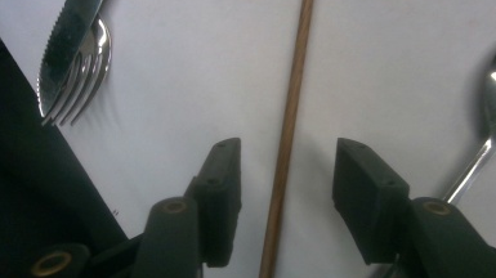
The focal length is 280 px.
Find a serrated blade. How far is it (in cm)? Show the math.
Location: (79, 18)
Edges: (49, 39), (77, 52)
Apparent size = √((77 - 49)² + (52 - 39)²) = 31 px
Physical size ≈ 1.6 cm
Depth = focal length · physical size / apparent size = 280 · 1.6 / 31 = 14.5 cm
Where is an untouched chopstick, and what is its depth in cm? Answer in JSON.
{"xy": [295, 79], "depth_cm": 13.1}
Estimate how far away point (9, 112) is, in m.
0.16
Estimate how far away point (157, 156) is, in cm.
14.0
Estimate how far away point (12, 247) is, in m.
0.15
